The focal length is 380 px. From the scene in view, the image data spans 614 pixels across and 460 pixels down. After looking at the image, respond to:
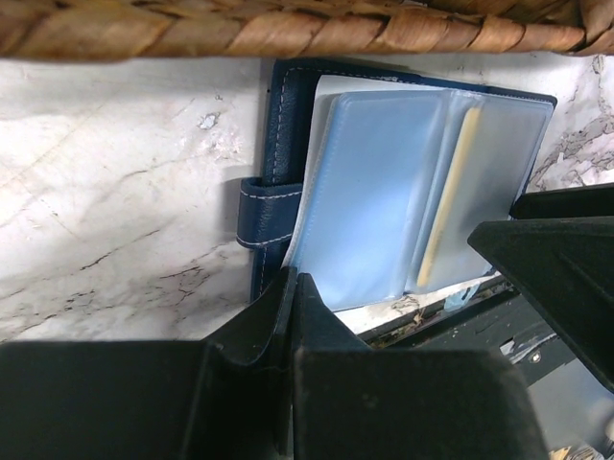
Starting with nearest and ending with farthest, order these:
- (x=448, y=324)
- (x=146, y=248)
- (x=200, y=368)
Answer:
(x=200, y=368) → (x=146, y=248) → (x=448, y=324)

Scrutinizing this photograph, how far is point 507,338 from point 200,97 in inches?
11.26

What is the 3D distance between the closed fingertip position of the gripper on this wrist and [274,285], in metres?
0.025

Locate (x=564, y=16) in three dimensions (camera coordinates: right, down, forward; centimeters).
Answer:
(4.9, -4.2, 7.1)

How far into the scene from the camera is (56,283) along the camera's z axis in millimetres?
113

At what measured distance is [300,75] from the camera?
4.61 inches

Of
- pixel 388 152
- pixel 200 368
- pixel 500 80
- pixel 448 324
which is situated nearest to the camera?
pixel 200 368

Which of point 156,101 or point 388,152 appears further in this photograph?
point 388,152

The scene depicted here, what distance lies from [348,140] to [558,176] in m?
0.168

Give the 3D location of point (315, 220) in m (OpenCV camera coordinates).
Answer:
(0.002, -0.005, 0.140)

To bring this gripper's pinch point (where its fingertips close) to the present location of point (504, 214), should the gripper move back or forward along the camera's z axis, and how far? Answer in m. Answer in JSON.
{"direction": "forward", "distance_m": 0.048}

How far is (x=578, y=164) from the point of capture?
0.763ft

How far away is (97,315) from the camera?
4.84 inches

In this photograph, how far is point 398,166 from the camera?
148 mm

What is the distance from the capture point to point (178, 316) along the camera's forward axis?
0.138m

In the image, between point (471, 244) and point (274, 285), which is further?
point (471, 244)

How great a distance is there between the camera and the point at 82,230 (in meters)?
0.110

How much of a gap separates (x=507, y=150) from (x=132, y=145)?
162 mm

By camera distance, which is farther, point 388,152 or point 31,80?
point 388,152

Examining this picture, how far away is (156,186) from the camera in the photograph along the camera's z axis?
4.54 inches

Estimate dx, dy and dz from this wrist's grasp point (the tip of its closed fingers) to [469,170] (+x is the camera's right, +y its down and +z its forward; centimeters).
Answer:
(7.9, -4.8, 2.0)

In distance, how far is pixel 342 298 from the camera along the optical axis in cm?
16.8

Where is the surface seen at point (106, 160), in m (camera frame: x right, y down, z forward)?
(-0.058, -0.021, 0.106)

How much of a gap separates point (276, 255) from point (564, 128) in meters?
0.183

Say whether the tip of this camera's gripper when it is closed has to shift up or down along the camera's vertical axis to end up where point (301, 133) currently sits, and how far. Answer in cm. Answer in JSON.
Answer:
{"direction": "up", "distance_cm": 5.2}

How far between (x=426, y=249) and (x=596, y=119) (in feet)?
0.471

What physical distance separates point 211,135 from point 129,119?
2.4cm
